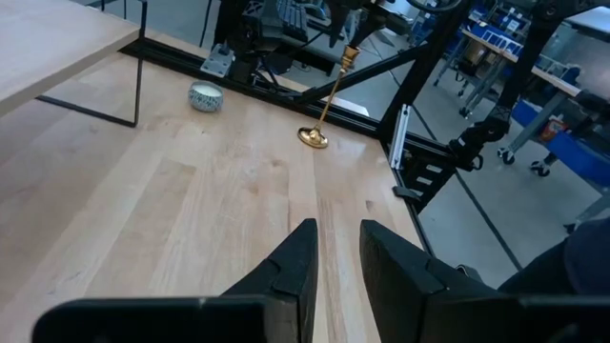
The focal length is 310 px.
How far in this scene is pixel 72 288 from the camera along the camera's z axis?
27.2 centimetres

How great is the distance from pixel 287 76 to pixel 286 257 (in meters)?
0.952

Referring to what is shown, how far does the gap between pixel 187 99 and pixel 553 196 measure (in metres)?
4.236

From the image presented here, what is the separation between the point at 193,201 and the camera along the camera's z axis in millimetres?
399

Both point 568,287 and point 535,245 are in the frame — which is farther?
point 535,245

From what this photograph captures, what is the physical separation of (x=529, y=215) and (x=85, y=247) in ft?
11.465

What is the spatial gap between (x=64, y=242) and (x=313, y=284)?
324 millimetres

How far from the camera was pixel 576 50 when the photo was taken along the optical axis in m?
3.475

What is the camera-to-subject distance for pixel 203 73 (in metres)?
0.652

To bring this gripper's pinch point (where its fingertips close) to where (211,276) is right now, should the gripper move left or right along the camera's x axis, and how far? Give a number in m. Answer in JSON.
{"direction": "left", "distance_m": 0.113}

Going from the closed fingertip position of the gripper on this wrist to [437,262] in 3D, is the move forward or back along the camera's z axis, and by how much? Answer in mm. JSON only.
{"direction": "back", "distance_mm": 37}

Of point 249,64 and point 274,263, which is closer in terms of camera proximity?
point 274,263

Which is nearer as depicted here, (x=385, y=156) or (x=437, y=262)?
(x=437, y=262)

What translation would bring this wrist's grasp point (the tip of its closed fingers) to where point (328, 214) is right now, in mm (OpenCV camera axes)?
(22, 43, 369)

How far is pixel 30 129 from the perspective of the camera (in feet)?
1.273

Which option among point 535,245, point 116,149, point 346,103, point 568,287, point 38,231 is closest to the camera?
point 38,231

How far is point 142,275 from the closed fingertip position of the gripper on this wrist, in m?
0.271

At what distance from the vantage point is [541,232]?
2.724 m

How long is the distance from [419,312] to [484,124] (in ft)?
2.660

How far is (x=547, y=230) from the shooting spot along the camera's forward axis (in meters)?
2.805

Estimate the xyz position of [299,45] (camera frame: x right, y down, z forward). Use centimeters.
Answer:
(-2.3, -39.5, 93.9)

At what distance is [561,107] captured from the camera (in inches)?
136.64

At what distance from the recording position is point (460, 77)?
5.328m

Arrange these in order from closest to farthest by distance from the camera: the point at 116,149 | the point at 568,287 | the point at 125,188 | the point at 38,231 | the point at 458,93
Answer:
the point at 38,231, the point at 125,188, the point at 116,149, the point at 568,287, the point at 458,93

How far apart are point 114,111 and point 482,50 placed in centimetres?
592.7

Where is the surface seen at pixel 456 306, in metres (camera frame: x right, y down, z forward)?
(0.024, 0.021, 0.048)

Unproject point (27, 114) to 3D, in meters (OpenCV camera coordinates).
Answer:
(-0.370, -0.079, 0.404)
